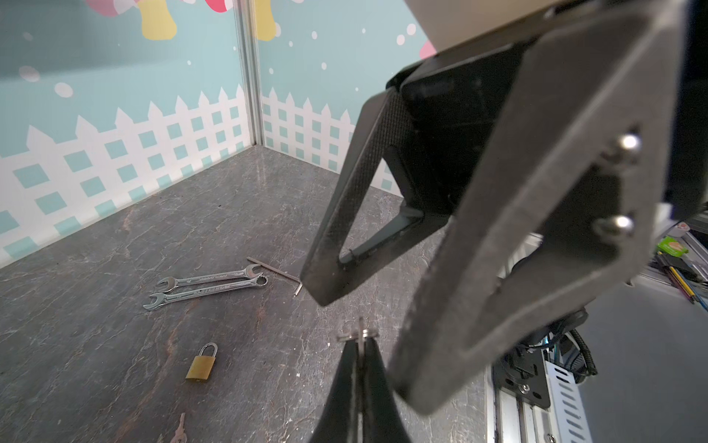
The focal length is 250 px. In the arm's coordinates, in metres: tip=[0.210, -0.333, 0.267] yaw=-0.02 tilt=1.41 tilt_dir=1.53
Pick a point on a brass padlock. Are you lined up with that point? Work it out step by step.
Brass padlock: at (202, 363)
Spot straight below the gripper: below the picture
Error right in the picture: about -0.161 m
Error up in the picture: about 0.101 m
Picture right, in the arm's axes = (cos(yaw), sin(yaw)) = (cos(-0.02), sin(-0.02)) = (1.000, -0.020)
Picture up, in the arm's axes = (-sin(yaw), cos(yaw)) = (0.020, 1.000)
Move = error right * picture right + error up * picture up = -0.161 * (1.000, -0.020) + 0.101 * (0.020, 1.000) = (-0.159, 0.104) m
Goal = tip + move = (0.210, -0.333) + (-0.159, 0.104) = (0.051, -0.229) m
Length of the move = sqrt((-0.159)^2 + 0.104^2) = 0.190 m
Lined up (within 0.02 m)? 0.190 >= 0.02, so no
